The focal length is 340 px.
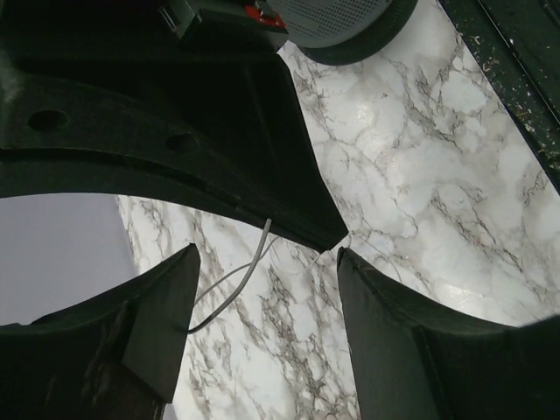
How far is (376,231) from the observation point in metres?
0.47

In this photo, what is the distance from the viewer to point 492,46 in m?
0.40

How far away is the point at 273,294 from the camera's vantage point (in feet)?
1.80

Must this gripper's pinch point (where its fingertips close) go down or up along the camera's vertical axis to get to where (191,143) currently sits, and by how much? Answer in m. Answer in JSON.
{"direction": "up", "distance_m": 0.040}

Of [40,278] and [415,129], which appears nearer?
[415,129]

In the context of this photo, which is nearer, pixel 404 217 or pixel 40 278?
pixel 404 217

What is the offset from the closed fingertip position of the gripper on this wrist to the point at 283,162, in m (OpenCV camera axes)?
(0.007, -0.039, -0.015)

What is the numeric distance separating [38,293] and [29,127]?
63.3 cm

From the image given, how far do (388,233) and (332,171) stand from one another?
0.389ft

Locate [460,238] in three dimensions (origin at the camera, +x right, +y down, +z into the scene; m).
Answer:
(0.215, 0.029, 0.411)

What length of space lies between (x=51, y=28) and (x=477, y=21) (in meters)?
0.48

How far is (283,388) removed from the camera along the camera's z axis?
1.764 feet

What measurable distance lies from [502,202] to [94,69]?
429 millimetres

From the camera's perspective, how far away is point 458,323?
0.07 m

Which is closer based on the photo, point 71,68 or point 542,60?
point 71,68

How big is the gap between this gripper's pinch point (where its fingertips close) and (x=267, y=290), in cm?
41.9

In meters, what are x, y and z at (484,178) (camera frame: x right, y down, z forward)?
(0.237, -0.042, 0.400)

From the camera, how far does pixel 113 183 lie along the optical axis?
4.31 inches

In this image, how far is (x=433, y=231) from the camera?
42.7cm

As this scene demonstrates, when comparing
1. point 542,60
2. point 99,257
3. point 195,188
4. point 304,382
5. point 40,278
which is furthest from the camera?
point 99,257

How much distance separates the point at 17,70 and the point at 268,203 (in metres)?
0.08

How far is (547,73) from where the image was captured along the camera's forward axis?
1.216ft

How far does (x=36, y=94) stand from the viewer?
0.07m

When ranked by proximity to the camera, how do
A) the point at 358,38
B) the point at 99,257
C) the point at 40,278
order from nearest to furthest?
the point at 358,38, the point at 40,278, the point at 99,257

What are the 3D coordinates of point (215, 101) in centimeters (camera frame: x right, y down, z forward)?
(-2.3, -3.9, 11.9)

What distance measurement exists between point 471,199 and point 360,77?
0.727 feet

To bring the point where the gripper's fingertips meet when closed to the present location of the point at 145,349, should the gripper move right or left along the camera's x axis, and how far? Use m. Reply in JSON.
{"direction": "left", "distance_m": 0.031}
